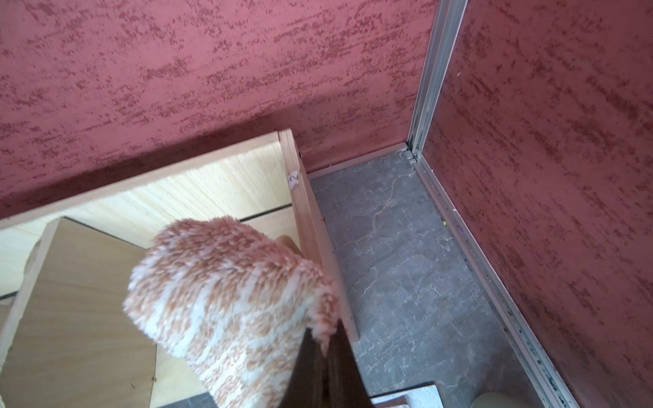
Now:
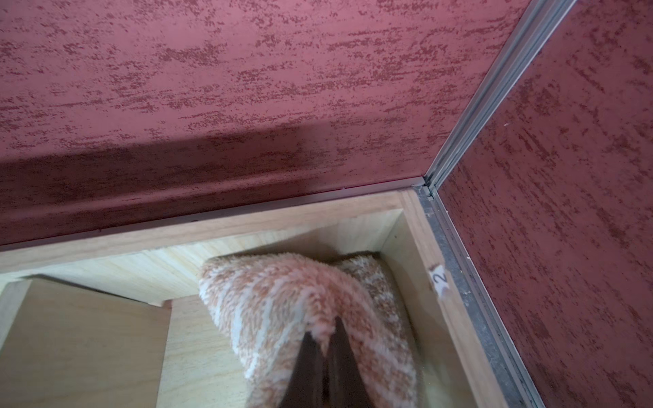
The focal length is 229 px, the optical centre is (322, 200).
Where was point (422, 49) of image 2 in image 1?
[359, 22]
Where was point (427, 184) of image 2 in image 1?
[409, 148]
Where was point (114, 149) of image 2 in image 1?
[128, 159]
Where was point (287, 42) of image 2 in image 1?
[238, 43]
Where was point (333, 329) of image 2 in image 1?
on the gripper
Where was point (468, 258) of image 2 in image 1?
[455, 210]
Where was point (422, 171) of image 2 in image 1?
[403, 136]
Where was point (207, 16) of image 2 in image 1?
[170, 37]
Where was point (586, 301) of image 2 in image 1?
[543, 222]
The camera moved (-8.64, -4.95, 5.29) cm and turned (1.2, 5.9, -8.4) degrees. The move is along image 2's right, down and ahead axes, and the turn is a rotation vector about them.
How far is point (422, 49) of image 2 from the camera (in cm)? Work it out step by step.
Same point in image 1: (359, 22)
Lens distortion: small, but non-square pixels can throw off triangulation
Depth by eye ≈ 33.1 cm
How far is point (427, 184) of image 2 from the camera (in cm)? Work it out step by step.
Same point in image 1: (409, 148)
Lens distortion: small
With the camera's turn undone = (409, 148) rotated by (-1.2, -5.9, 8.4) degrees = (389, 166)
Parallax in x = 389 - 427 = -38 px
Pixels from centre = 389 - 322 = 67 px
Depth = (focal length · move right - pixels from centre · move ahead) / parallax = (229 · (-8.64) - 67 · 5.29) / (-38) = (-1978.56 - 354.43) / (-38) = -2332.99 / (-38) = 61.4 cm
